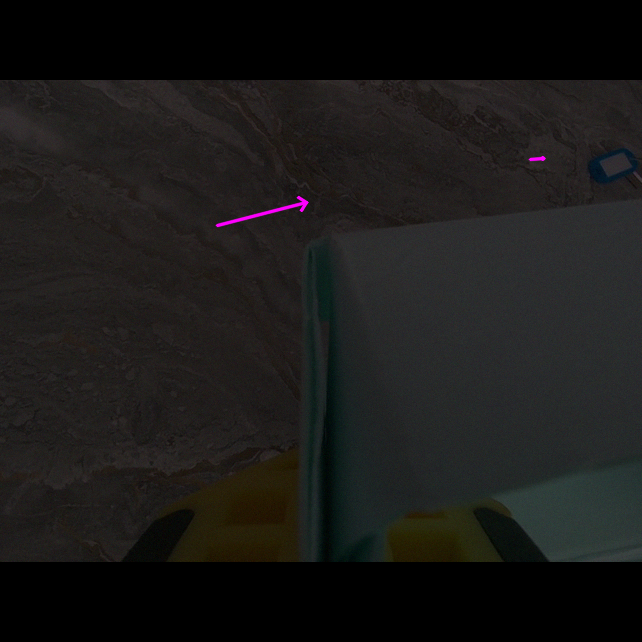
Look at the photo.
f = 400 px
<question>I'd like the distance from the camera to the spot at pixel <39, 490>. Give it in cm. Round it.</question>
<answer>The camera is 14 centimeters from the spot at pixel <39, 490>.</answer>
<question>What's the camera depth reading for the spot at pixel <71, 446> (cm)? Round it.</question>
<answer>Depth: 15 centimeters.</answer>
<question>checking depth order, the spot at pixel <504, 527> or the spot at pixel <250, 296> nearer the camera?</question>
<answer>The spot at pixel <504, 527> is nearer.</answer>
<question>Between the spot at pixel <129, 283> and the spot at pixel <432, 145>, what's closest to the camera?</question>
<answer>The spot at pixel <129, 283>.</answer>
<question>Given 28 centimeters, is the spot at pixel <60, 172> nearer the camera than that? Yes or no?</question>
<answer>yes</answer>
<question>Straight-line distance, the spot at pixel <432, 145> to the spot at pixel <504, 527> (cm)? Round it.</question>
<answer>24 centimeters</answer>
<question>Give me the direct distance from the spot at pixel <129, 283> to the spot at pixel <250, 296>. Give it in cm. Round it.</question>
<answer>They're about 5 centimeters apart.</answer>
